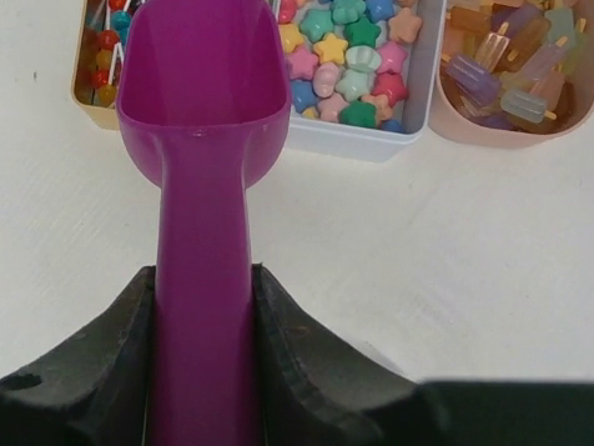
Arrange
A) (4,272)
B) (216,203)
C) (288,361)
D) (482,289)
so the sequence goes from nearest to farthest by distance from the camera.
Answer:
(288,361) → (216,203) → (4,272) → (482,289)

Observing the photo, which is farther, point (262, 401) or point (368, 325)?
point (368, 325)

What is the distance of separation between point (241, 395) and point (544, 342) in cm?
32.8

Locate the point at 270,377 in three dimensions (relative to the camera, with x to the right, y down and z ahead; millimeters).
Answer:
(-5, 26, 93)

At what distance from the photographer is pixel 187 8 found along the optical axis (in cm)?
19.8

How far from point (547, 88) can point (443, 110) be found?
7.6 centimetres

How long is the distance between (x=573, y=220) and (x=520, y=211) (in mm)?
35

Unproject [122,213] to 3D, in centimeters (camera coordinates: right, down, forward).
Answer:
(-12.0, -0.7, 35.8)

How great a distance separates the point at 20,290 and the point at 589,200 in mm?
392

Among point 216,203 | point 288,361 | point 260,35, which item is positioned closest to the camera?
point 288,361

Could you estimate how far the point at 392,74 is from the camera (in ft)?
1.242

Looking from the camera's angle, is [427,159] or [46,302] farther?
[427,159]

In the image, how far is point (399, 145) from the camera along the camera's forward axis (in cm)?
33.5

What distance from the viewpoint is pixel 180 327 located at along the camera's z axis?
0.373ft

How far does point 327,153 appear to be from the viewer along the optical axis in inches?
14.60

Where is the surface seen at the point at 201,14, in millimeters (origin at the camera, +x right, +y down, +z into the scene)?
(-36, -79, 200)

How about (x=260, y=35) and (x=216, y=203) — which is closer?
(x=216, y=203)

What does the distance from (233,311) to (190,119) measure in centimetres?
10.2

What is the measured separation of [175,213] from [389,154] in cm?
25.3

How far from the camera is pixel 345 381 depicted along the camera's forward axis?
0.253ft

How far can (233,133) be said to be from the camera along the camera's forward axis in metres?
0.147

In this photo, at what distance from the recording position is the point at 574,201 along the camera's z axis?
1.302ft

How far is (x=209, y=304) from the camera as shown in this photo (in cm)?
11.7
